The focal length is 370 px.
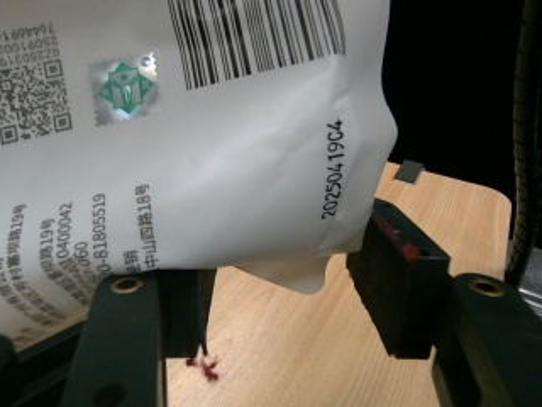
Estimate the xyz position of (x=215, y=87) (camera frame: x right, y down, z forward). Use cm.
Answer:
(-1.0, -2.1, 6.6)

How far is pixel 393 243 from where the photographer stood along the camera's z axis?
7.7 centimetres

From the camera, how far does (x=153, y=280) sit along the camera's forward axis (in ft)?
0.20

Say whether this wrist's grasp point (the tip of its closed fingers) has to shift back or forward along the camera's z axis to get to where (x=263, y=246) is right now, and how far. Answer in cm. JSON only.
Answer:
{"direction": "back", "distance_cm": 4.6}

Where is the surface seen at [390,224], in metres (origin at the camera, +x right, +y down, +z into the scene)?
(0.026, 0.005, 0.084)

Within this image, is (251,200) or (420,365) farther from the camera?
(420,365)

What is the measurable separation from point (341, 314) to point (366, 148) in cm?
19.0

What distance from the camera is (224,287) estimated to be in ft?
0.83

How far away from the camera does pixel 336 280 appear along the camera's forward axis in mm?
262

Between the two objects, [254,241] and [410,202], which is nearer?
[254,241]

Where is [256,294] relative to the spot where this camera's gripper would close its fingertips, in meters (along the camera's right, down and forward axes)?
(-0.012, 0.054, 0.135)

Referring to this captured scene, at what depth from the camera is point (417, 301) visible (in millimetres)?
72

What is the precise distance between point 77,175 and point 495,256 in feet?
1.00

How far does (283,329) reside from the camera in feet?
0.74

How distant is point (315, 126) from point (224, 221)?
0.02 meters

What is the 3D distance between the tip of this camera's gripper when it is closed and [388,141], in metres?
0.05

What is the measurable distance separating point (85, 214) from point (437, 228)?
12.02 inches

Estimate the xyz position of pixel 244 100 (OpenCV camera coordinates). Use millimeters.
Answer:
(-5, -18, 65)

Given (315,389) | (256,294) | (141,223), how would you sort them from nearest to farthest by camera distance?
(141,223)
(315,389)
(256,294)

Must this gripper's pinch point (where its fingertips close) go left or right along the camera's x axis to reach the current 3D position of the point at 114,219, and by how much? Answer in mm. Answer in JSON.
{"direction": "left", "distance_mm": 29}

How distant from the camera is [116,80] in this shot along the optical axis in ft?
0.22

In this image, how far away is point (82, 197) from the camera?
0.06 metres

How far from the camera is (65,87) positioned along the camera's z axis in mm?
66

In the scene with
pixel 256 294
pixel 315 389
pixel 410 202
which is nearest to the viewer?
pixel 315 389

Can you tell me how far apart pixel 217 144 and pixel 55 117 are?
32 millimetres

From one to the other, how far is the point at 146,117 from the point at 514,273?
28.1cm

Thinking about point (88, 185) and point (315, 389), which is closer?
point (88, 185)
